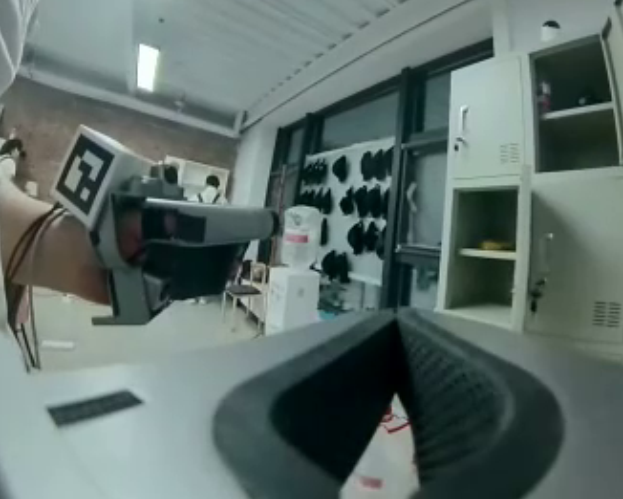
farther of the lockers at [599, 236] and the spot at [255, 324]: spot at [255, 324]
